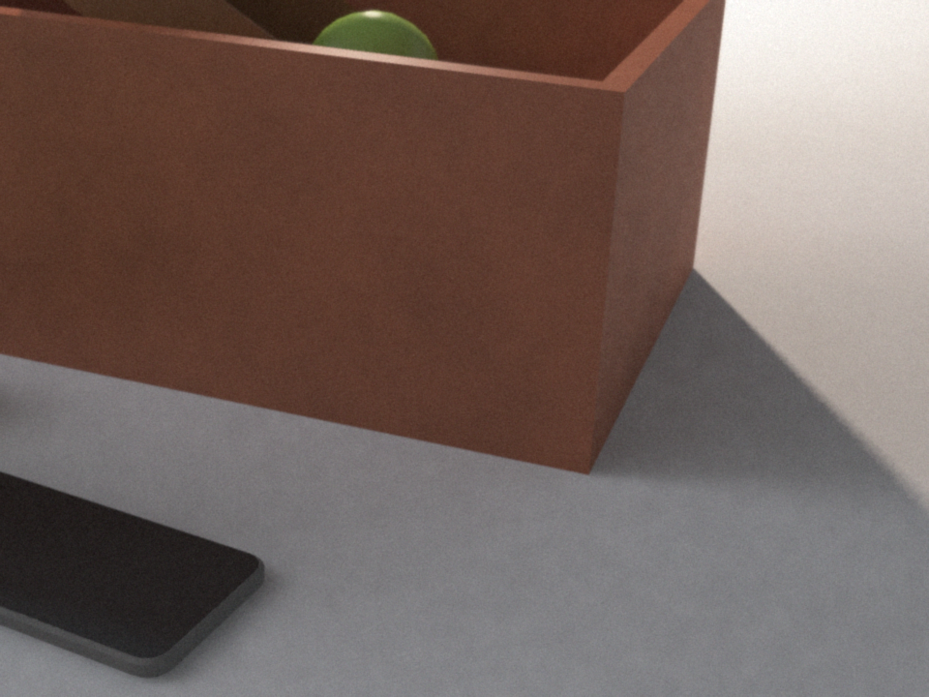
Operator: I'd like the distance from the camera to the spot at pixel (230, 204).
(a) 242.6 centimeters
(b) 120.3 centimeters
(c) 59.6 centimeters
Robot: (c)
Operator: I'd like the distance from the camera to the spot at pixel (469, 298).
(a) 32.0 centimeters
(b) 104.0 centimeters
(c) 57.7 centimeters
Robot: (c)
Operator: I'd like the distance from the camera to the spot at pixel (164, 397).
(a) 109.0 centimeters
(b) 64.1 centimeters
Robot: (b)
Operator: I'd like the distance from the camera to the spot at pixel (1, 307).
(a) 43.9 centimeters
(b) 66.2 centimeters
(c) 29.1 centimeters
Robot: (b)
